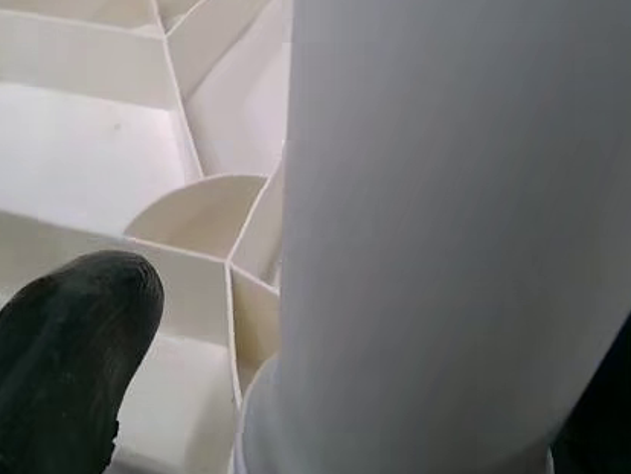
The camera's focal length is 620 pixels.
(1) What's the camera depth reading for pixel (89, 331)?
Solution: 7 cm
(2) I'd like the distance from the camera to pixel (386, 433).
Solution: 6 cm
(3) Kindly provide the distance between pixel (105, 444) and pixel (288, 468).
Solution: 2 cm
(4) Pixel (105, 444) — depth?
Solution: 7 cm
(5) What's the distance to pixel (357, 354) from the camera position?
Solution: 6 cm
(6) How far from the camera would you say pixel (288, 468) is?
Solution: 8 cm
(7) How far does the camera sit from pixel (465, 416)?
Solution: 6 cm
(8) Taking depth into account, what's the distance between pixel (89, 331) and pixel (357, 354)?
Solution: 3 cm
